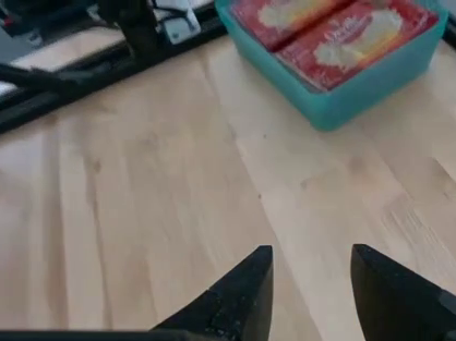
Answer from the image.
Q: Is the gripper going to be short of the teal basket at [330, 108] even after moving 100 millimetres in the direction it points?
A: Yes.
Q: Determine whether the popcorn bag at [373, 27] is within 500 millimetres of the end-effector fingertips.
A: Yes.
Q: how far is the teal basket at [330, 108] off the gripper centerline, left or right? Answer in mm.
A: right by 47
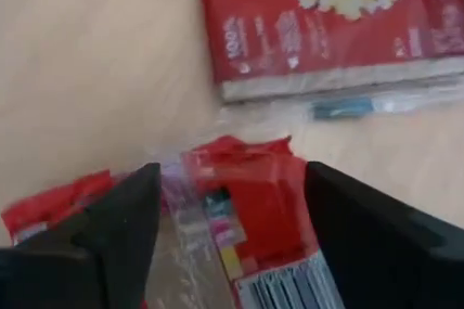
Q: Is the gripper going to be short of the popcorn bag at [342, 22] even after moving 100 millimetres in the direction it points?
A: No.
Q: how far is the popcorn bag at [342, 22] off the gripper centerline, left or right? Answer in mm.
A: right by 46
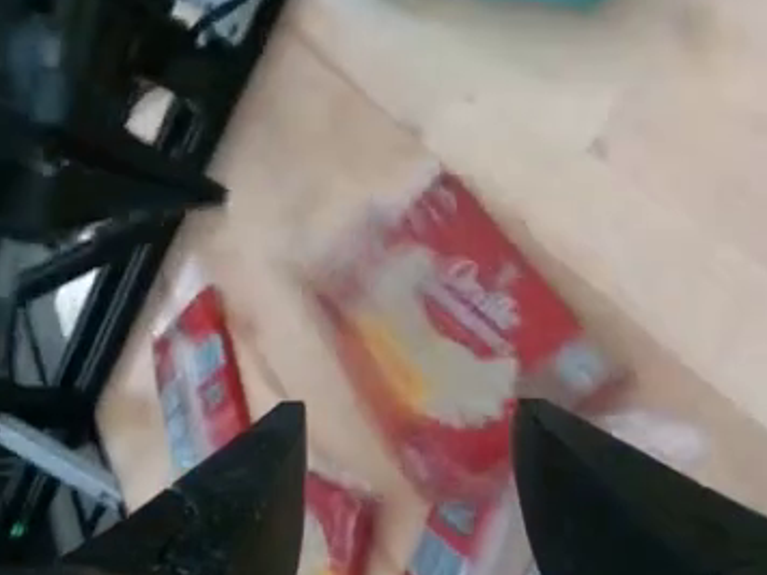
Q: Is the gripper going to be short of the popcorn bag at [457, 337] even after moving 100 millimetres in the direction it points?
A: Yes.
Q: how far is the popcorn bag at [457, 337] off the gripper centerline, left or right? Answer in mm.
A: right by 52
